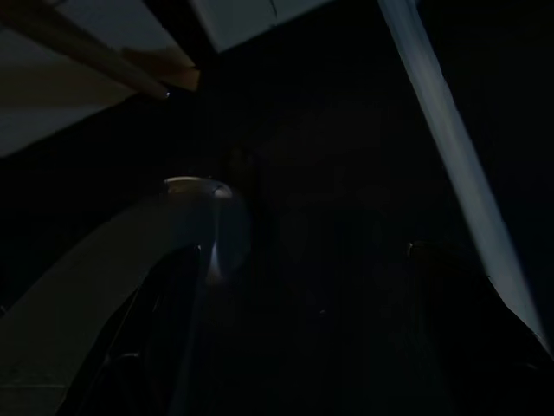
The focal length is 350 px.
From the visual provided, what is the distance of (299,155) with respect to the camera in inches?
25.87

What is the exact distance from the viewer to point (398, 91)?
0.647m

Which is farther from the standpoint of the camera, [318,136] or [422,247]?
[318,136]

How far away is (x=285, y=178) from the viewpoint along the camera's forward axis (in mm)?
659

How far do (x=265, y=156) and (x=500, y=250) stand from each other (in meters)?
0.487

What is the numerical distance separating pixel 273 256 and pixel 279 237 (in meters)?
0.037

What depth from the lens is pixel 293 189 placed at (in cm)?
66.0

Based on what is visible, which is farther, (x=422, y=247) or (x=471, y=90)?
(x=471, y=90)

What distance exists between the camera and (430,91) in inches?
25.45

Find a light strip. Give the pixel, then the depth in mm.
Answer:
(441, 147), 653 mm

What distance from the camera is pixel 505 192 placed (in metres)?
0.659

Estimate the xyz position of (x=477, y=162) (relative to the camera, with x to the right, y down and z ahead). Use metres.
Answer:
(0.370, -0.070, 0.654)

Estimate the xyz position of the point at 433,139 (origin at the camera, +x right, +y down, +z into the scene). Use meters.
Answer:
(0.286, -0.113, 0.651)

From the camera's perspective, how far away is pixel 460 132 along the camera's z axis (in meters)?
0.649

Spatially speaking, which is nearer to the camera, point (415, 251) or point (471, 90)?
point (415, 251)

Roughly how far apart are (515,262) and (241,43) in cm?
66.6

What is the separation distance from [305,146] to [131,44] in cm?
36.6

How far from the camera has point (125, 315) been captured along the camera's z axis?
0.251 ft
